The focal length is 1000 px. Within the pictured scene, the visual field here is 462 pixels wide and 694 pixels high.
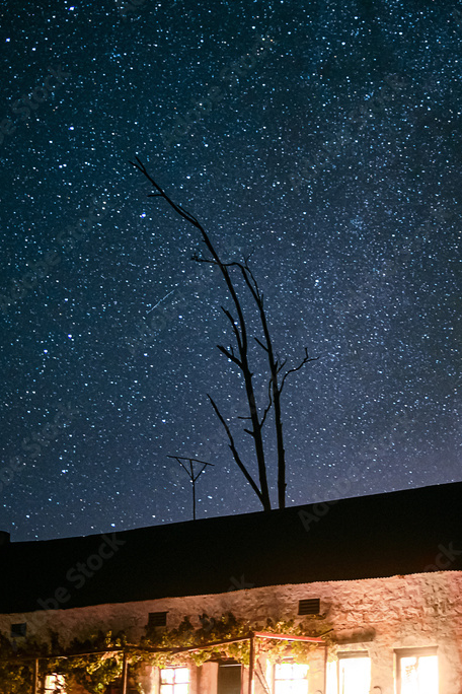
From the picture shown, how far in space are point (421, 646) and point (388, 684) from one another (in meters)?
0.84

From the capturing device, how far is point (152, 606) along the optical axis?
19847mm

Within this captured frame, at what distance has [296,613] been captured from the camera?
17874 millimetres

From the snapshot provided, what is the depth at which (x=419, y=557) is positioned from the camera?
16.9 m

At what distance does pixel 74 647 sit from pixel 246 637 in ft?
17.1

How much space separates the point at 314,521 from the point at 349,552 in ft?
7.98

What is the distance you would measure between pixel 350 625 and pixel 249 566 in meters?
2.85

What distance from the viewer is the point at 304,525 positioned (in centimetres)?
2077

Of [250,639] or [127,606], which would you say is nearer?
[250,639]

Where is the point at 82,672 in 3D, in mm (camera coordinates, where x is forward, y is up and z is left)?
(20058, -6349, 2891)

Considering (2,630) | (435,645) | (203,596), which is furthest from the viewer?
(2,630)

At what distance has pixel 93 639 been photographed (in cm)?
2047

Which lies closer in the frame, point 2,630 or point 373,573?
point 373,573

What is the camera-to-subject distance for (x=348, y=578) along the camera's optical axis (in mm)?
17368

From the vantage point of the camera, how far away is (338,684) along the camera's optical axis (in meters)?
17.1

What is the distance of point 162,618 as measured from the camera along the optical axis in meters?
19.6

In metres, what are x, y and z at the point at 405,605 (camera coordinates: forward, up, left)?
(16.66, -4.26, -2.89)

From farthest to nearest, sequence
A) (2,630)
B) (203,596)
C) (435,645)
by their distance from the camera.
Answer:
(2,630) > (203,596) > (435,645)

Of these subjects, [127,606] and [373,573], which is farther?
[127,606]

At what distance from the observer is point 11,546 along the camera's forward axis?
2805 cm

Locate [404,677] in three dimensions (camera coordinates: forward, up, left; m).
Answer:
(16.47, -5.37, -2.83)

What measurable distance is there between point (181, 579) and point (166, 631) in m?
1.12

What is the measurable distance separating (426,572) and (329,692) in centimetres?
270
